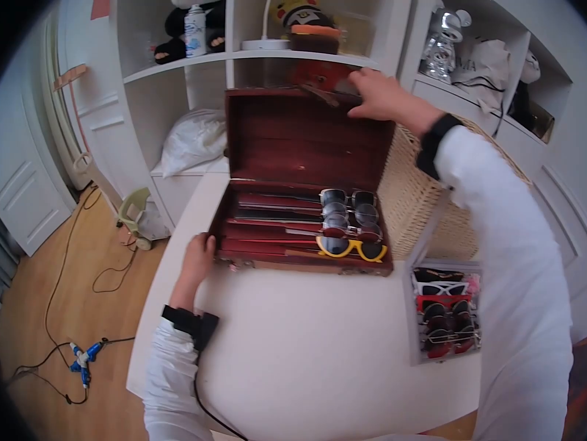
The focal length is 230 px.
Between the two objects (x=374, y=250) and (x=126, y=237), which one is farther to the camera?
(x=126, y=237)

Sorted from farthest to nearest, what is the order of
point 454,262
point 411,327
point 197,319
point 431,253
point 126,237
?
point 126,237
point 431,253
point 454,262
point 411,327
point 197,319

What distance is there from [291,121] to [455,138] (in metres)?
0.455

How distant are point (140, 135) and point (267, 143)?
61.9 centimetres

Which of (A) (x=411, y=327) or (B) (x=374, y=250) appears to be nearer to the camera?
(A) (x=411, y=327)

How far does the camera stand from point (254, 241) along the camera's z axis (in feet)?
1.487

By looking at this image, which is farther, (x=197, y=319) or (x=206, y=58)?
(x=206, y=58)

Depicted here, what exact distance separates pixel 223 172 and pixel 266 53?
375mm

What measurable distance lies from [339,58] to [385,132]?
0.833ft

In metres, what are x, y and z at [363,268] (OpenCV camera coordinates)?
(0.128, 0.087, 0.394)

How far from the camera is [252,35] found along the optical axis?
0.415 m

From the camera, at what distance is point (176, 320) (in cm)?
28.6

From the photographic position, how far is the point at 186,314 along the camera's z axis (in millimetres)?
304

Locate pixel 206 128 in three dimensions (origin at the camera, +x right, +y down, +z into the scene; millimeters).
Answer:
(-289, -299, 657)

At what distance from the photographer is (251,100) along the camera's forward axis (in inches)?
21.19

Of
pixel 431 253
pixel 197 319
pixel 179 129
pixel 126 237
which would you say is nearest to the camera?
pixel 197 319

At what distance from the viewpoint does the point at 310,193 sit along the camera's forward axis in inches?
20.85

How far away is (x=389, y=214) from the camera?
1.497 feet

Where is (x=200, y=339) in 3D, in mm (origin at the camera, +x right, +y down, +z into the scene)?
(-161, 197, 319)

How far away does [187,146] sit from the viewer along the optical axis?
0.630 meters

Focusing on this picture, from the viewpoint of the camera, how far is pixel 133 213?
1.139m

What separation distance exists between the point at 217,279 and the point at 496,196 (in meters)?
0.445

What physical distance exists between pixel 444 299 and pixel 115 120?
0.983m
